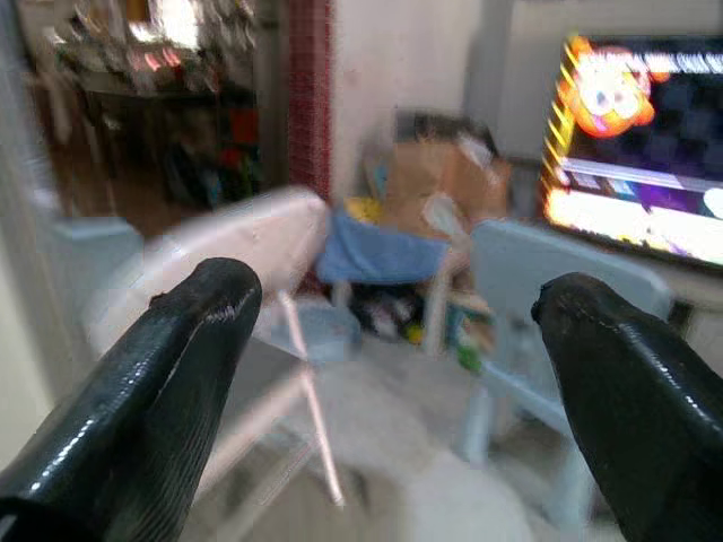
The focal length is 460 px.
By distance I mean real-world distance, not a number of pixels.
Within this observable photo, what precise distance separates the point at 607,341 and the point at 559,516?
114.8cm

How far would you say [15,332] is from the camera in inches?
15.44

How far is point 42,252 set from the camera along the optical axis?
36.6 centimetres

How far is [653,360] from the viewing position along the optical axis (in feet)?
0.222

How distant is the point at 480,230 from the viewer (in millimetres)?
947

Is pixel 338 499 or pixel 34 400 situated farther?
pixel 338 499

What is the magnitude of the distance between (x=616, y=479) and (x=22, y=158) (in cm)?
40.5

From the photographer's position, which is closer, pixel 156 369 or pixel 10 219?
pixel 156 369

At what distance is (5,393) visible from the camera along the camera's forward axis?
1.297ft

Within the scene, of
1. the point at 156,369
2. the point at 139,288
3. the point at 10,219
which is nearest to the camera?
the point at 156,369

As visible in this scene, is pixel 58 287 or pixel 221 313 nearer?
pixel 221 313

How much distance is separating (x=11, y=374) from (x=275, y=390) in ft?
1.509

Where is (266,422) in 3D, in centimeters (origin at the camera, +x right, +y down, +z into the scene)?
(-16.7, 26.9, 78.7)

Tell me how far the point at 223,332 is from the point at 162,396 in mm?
21

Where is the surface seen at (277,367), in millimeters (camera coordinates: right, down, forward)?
(-161, 189, 861)

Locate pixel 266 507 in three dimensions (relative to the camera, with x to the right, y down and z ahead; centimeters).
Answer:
(-21.2, 52.7, 99.5)

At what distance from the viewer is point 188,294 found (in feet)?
0.262

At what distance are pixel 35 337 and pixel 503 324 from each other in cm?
85.1

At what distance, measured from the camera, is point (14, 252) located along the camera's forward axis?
1.169 ft

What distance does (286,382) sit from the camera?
83.4 cm

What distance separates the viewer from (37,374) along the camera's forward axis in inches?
16.51

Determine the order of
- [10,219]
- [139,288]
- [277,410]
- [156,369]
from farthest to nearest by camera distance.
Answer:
[277,410]
[139,288]
[10,219]
[156,369]

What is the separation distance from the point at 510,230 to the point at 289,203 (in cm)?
47.6
